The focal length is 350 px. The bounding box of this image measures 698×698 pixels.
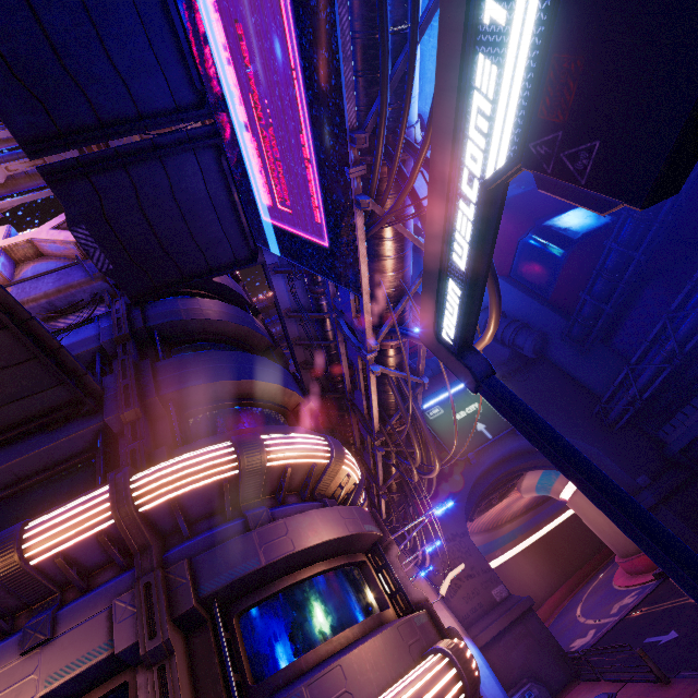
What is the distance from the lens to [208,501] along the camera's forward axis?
673cm

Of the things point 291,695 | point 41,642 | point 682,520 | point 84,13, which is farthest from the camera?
point 682,520

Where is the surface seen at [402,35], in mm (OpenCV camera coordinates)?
(851, -4945, 5504)

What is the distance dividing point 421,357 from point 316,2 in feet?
28.7

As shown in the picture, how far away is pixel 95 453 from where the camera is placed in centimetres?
830

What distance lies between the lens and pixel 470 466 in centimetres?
2859

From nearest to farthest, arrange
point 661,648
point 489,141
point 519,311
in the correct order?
point 489,141 < point 661,648 < point 519,311

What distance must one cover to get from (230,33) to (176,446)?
333 inches

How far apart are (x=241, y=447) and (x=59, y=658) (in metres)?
3.90

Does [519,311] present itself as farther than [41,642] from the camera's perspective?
Yes

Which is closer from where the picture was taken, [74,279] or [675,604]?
[74,279]

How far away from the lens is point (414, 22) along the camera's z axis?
4.38 m

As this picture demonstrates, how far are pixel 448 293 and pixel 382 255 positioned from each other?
16.6 ft

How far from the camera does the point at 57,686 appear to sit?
16.6ft

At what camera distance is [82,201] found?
8648mm

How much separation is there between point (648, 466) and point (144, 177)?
120ft

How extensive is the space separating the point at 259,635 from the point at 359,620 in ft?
6.27

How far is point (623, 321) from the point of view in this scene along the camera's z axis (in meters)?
29.4

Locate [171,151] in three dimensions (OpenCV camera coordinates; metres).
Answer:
(-4.36, -4.87, 8.59)

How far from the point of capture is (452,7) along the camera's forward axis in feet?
7.08

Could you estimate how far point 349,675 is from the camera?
205 inches

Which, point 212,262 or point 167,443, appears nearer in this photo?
point 167,443

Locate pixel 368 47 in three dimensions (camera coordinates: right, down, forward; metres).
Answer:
(0.30, -4.81, 5.56)
